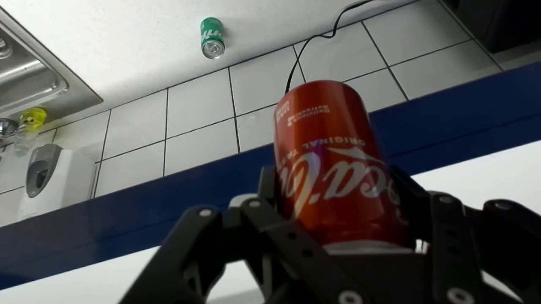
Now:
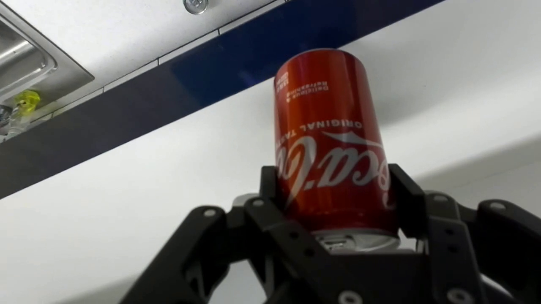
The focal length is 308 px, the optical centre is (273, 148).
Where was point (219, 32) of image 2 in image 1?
[229, 70]
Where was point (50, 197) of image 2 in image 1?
[104, 272]
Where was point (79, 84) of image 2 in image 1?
[87, 105]
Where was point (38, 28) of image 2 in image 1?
[55, 53]
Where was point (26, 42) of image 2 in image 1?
[39, 62]
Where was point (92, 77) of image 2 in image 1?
[101, 100]
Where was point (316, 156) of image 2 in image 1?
moved
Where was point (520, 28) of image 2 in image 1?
[501, 177]
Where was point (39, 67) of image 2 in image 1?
[50, 87]
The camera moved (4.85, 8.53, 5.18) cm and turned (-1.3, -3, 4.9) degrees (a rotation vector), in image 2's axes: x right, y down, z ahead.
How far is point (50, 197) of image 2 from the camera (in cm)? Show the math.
In image 1: (104, 272)
Lens distortion: small
With the camera's turn undone = (104, 272) rotated by (1.3, 3, -4.9) degrees = (136, 274)
Disparity in x = 136 - 50 = 86 px
Pixels from centre = 136 - 273 = -137 px
Depth = (focal length * move right - pixels from centre * move ahead) / disparity = (308 * 4.85 - (-137) * 5.18) / 86 = (1493.8 - (-709.66)) / 86 = 2203.46 / 86 = 25.6 cm
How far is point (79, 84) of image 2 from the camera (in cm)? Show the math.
In image 1: (87, 105)
Lens distortion: small
With the camera's turn undone = (87, 105) rotated by (1.3, 3, -4.9) degrees = (105, 114)
Disparity in y = 114 - 84 = 30 px
Pixels from centre = 114 - 148 = -34 px
Depth = (focal length * move down - pixels from centre * move ahead) / disparity = (308 * 8.53 - (-34) * 5.18) / 30 = (2627.24 - (-176.12)) / 30 = 2803.36 / 30 = 93.4 cm
